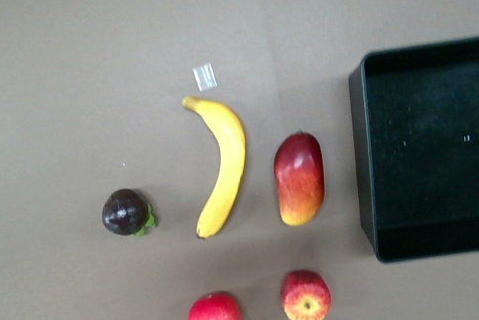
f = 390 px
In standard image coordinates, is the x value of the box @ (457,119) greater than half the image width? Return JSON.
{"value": "yes"}
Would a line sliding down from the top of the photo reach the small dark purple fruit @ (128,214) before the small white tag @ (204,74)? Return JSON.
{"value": "no"}
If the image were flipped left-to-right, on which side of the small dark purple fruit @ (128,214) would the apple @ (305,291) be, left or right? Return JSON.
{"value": "left"}
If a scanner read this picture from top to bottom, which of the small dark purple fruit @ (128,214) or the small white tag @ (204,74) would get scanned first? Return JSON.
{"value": "the small white tag"}
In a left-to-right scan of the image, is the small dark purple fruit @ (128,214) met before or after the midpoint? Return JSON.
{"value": "before"}
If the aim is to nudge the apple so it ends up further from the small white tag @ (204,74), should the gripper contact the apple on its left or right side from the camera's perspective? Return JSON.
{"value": "left"}
